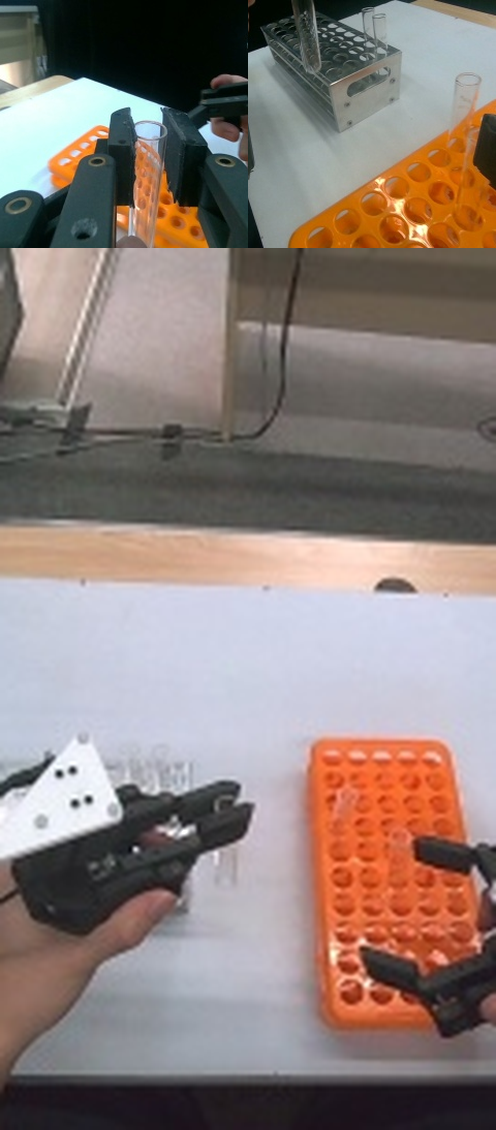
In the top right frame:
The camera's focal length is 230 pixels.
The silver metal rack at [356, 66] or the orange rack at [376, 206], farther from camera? the silver metal rack
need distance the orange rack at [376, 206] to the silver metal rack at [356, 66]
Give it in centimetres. 15.5 centimetres
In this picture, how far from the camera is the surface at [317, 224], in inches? 6.1 inches
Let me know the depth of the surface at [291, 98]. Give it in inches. 13.3 inches
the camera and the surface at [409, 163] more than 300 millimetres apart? no
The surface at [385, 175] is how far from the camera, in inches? 7.2 inches
